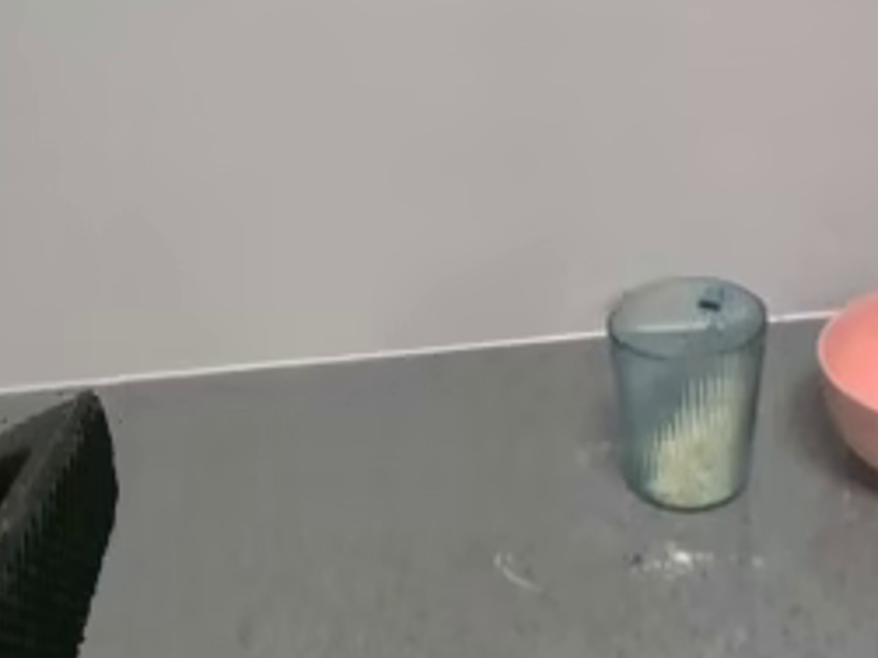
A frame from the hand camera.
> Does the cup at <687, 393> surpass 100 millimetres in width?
No.
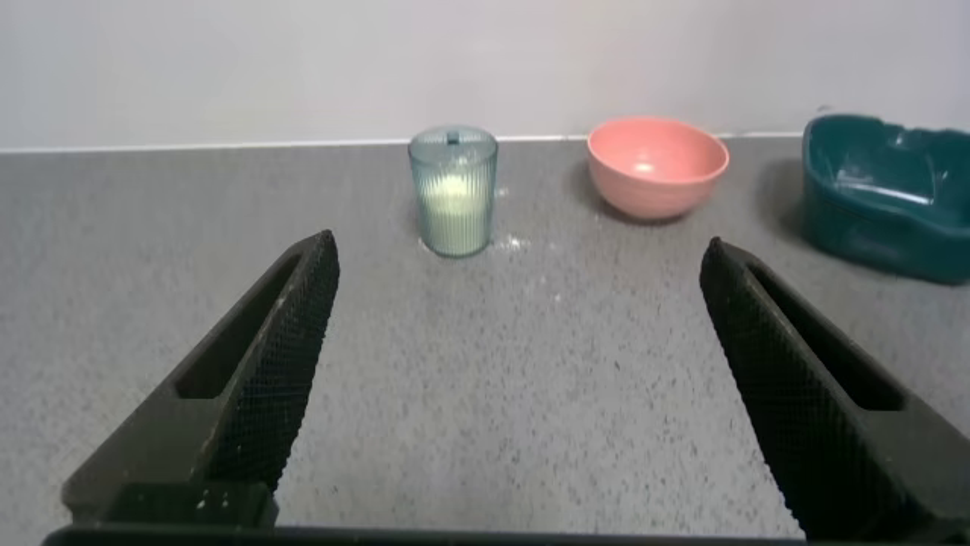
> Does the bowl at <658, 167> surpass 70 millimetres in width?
Yes.
